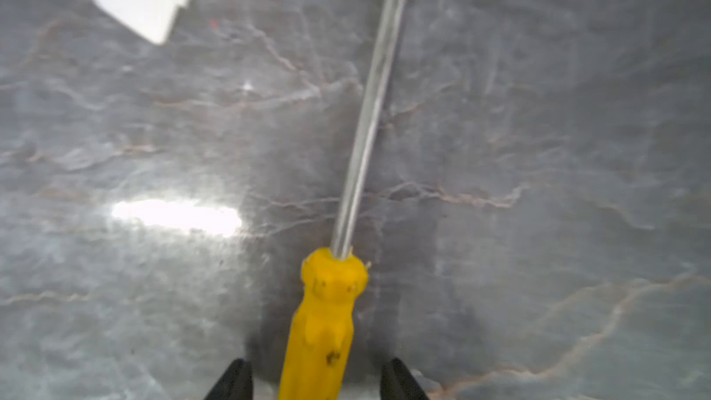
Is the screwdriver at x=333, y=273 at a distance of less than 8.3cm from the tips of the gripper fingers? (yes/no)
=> yes
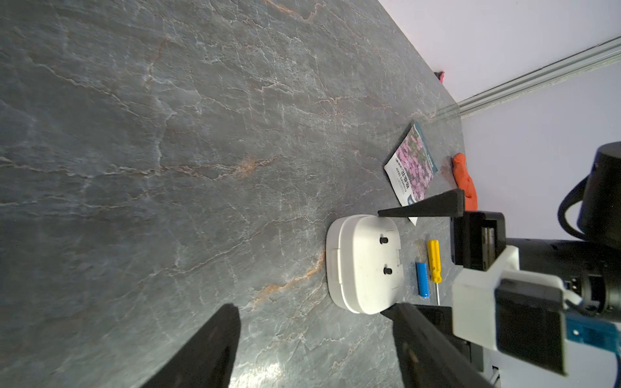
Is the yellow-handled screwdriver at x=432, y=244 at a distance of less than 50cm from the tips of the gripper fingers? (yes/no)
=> yes
